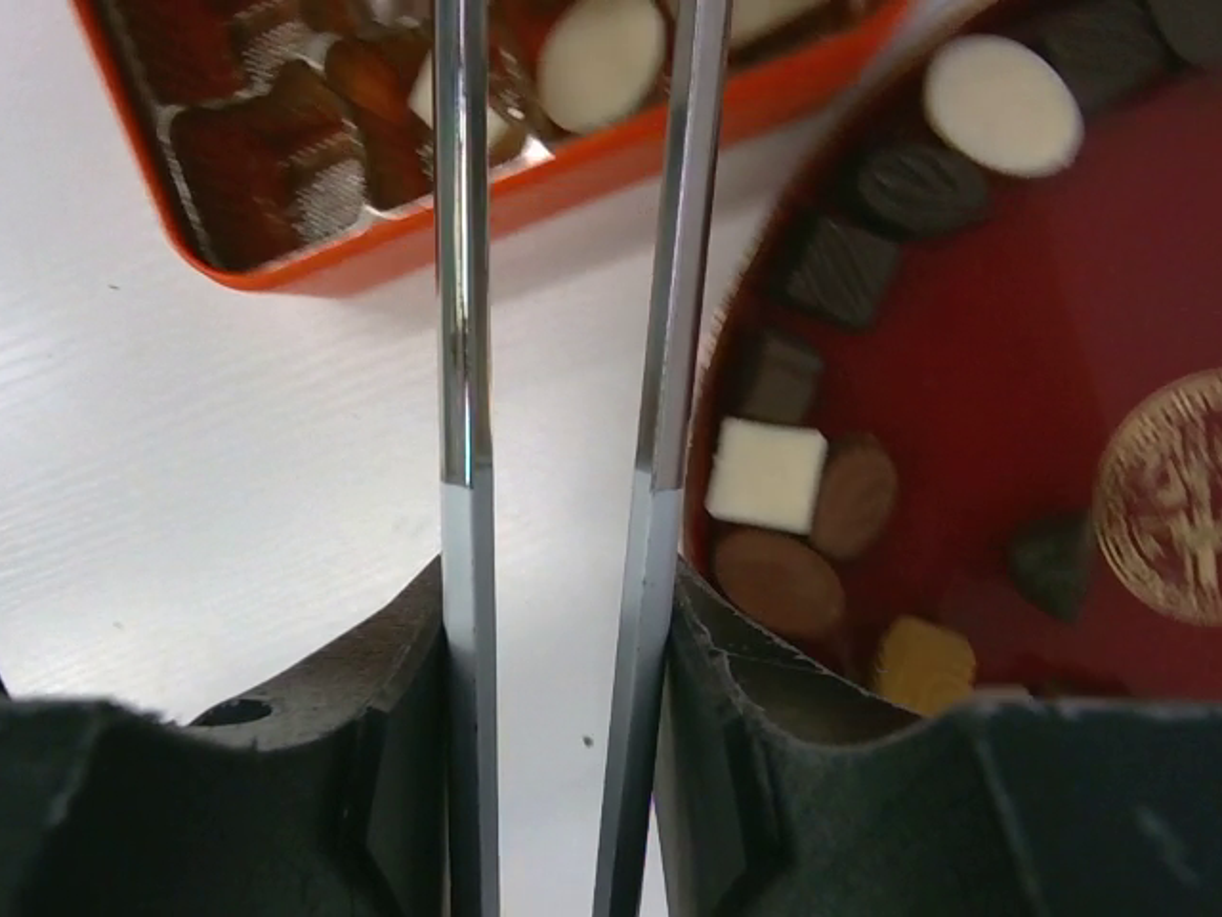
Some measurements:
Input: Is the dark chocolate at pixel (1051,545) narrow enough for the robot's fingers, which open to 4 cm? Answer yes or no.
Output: yes
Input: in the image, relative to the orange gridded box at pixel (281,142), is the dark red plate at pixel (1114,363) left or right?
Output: right
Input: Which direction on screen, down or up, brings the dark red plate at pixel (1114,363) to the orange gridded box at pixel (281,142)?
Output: up
